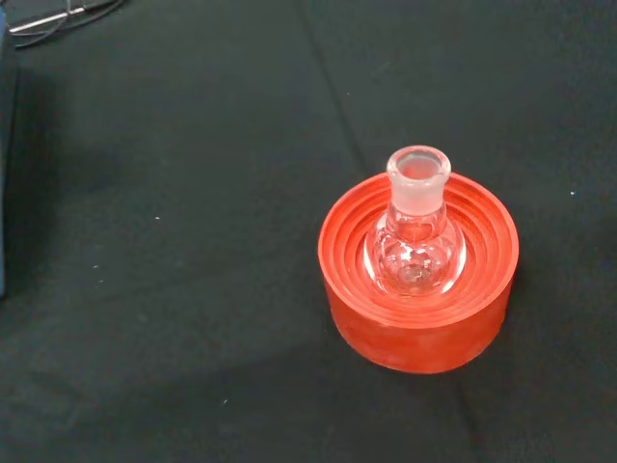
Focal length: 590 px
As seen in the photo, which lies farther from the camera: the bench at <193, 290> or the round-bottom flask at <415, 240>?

The bench.

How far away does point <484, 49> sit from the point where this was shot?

Roughly 446 mm.

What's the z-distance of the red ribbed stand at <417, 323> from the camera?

Roughly 260 mm.

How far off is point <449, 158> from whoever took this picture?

Roughly 383 mm.

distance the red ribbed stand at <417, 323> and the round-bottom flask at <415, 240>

Roughly 39 mm.

